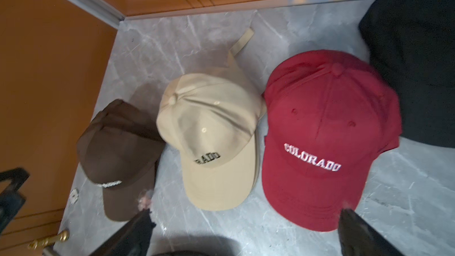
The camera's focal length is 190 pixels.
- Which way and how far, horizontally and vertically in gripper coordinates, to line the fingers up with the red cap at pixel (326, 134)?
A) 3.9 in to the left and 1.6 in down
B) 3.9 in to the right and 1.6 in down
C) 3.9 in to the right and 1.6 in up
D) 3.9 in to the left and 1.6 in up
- B) 3.9 in to the right and 1.6 in down
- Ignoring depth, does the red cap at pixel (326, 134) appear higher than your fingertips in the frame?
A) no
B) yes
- B) yes
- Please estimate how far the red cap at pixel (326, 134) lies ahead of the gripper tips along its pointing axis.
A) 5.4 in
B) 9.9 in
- A) 5.4 in
